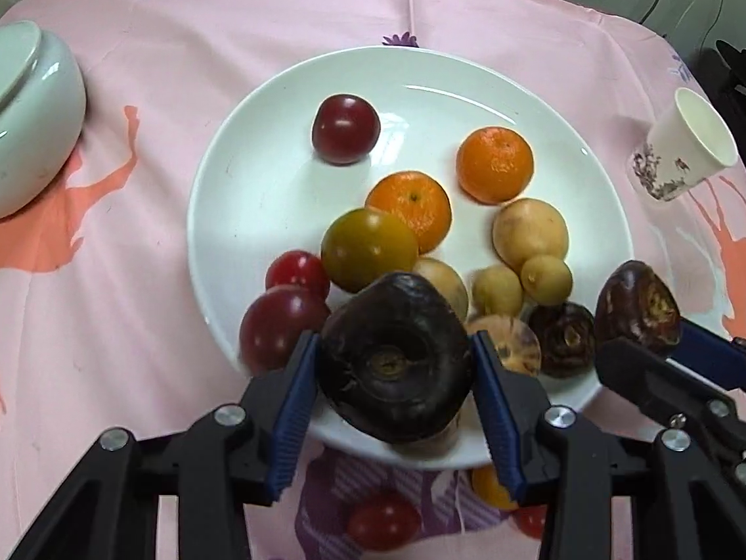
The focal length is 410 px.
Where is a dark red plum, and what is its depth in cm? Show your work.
Location: (346, 129)
Edge pixels: (334, 165), (357, 96)
Size in pixels = sqrt((357 - 334)**2 + (165 - 96)**2) = 73 px
Actual size ~ 4.1 cm
Depth = focal length * actual size / size in pixels = 410 * 4.1 / 73 = 23.0 cm
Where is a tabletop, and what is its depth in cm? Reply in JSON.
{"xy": [65, 346], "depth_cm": 15.7}
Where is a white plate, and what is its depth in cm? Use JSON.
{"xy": [249, 188], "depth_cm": 21.2}
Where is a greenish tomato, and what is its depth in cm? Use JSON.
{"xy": [369, 249], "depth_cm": 16.6}
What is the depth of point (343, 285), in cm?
17.3
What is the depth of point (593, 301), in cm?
22.2
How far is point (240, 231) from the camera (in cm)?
20.1
